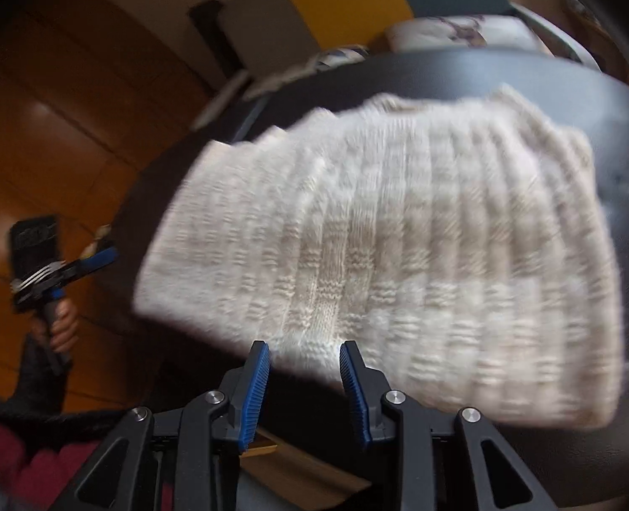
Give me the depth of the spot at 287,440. 16.1 cm.
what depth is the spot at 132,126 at 98.4 cm.
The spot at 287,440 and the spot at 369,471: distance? 6.9 cm.
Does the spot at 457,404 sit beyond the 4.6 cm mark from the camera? Yes.
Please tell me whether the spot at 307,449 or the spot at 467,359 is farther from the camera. The spot at 307,449.
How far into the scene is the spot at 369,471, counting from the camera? 12.3 cm.
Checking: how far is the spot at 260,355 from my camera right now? 9.8 cm.
